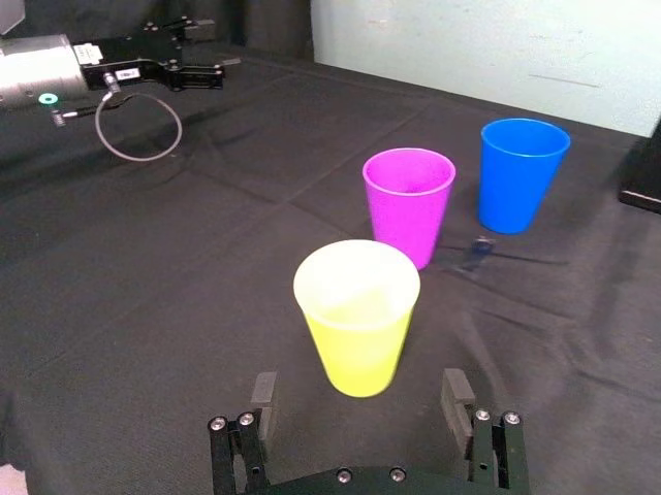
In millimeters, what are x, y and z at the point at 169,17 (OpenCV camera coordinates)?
(-326, -470, 798)

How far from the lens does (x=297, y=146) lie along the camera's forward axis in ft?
1.630

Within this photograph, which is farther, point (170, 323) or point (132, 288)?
point (132, 288)

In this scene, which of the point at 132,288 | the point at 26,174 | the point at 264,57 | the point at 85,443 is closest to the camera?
the point at 85,443

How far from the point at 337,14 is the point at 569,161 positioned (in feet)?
2.462

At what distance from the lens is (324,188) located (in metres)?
0.425

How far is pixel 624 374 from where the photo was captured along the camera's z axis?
0.250 metres

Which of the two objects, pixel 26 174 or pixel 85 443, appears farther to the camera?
pixel 26 174

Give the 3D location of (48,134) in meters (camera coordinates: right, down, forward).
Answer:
(-0.406, -0.170, 0.571)

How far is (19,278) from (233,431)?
0.313 meters

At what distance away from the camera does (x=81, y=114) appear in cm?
43.7

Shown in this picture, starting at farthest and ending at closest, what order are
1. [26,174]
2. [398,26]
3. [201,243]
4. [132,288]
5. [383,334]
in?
1. [398,26]
2. [26,174]
3. [201,243]
4. [132,288]
5. [383,334]

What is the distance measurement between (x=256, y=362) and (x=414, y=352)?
0.349 ft

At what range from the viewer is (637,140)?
0.456m

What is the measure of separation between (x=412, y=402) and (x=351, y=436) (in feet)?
0.139

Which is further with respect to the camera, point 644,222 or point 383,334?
point 644,222

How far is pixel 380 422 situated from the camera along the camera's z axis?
23.9 centimetres

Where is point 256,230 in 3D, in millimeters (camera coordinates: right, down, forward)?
(-73, -22, 379)

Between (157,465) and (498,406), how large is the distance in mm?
200

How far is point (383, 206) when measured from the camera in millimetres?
282

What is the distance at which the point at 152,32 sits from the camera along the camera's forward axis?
1.385 feet

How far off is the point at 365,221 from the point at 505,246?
124 mm

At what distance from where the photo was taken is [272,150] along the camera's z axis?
494mm
